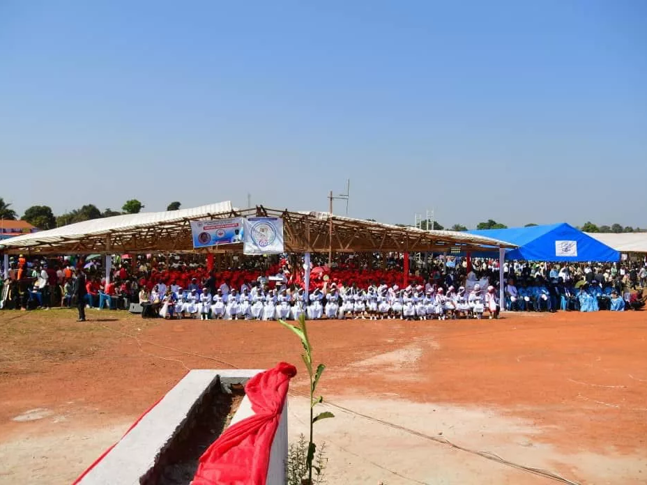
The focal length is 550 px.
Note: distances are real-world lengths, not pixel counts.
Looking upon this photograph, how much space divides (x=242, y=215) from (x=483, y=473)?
13696 millimetres

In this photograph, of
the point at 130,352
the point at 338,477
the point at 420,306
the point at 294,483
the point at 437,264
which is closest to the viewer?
the point at 294,483

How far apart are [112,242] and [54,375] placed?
34.0 feet

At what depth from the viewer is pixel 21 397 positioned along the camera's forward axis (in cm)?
845

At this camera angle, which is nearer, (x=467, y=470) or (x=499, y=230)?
(x=467, y=470)

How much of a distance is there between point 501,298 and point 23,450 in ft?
57.5

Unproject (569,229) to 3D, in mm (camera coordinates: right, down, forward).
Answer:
(9702, -505, 21816)

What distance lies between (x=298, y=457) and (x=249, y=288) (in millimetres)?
14079

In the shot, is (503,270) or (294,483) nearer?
(294,483)

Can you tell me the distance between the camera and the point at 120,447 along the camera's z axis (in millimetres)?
3629

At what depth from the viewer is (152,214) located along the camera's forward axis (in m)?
29.9

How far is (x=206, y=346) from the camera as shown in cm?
1310

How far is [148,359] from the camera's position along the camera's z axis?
37.5ft

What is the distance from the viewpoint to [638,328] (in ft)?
53.4

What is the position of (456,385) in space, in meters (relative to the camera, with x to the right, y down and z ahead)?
(2.32, 2.49, 9.65)

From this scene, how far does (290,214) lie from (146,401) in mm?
10760

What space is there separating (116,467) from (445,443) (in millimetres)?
4608

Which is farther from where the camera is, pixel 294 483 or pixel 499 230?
pixel 499 230

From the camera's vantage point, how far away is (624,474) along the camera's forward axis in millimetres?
5975

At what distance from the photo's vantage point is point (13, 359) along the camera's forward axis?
11031 mm

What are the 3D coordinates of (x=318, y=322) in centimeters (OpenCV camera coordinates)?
(-15, 257, 1756)

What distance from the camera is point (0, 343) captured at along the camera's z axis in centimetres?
1249

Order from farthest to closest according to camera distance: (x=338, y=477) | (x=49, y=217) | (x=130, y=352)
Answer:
(x=49, y=217) → (x=130, y=352) → (x=338, y=477)
